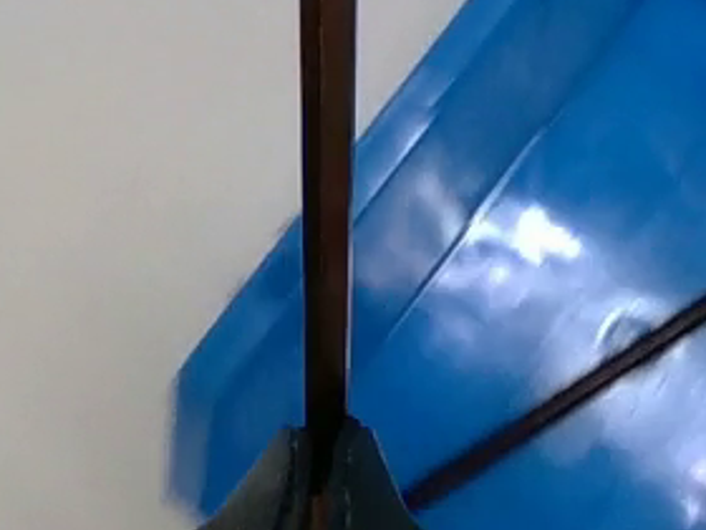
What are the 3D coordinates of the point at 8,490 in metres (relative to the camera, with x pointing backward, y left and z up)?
(-0.321, 0.113, -0.074)

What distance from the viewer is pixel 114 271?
327 mm

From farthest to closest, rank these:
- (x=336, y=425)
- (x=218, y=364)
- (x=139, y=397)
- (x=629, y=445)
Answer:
(x=139, y=397)
(x=629, y=445)
(x=218, y=364)
(x=336, y=425)

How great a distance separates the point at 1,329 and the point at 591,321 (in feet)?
0.631

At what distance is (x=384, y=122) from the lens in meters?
0.209

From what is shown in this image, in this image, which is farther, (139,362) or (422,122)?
(139,362)

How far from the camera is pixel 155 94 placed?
33.4 centimetres

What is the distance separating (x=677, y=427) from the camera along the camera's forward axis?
28.8 cm

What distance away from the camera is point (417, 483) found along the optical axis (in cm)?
29.5

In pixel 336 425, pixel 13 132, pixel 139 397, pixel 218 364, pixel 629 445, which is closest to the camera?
pixel 336 425

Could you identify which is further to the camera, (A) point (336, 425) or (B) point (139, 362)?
(B) point (139, 362)

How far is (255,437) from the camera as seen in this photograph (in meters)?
0.250

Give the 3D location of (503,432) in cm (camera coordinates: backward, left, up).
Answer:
(-29.2, -4.5, -5.0)

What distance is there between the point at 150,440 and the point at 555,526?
131 millimetres

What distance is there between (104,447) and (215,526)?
227 millimetres

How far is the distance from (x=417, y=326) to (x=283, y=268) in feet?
0.350

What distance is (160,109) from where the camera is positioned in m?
0.333

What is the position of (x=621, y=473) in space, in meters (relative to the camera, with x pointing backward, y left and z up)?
(-0.289, -0.080, -0.062)

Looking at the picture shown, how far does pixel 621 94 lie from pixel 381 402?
4.73 inches

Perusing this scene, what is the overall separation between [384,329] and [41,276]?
11.8 cm

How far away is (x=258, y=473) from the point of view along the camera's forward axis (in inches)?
4.85

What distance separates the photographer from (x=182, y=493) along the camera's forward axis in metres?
0.243

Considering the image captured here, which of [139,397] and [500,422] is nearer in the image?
[500,422]
